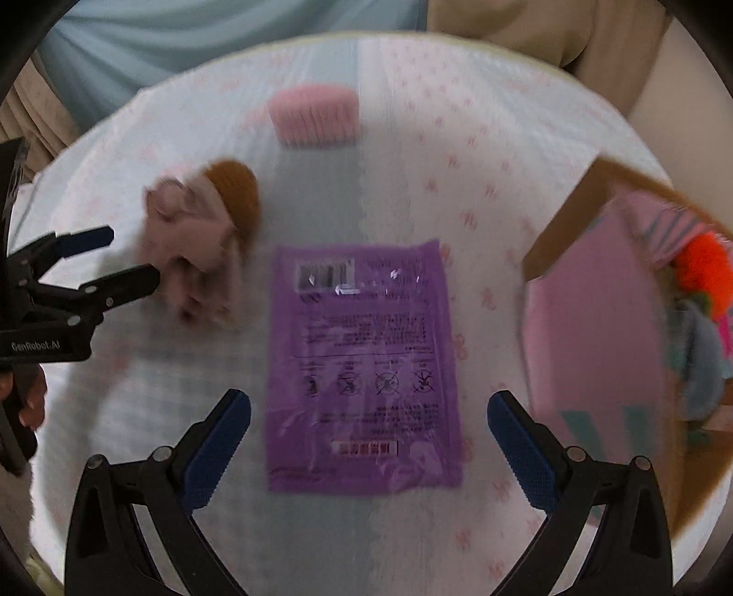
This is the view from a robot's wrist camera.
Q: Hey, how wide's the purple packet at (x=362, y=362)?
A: about 0.103 m
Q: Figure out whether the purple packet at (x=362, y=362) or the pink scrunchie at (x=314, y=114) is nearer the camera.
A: the purple packet
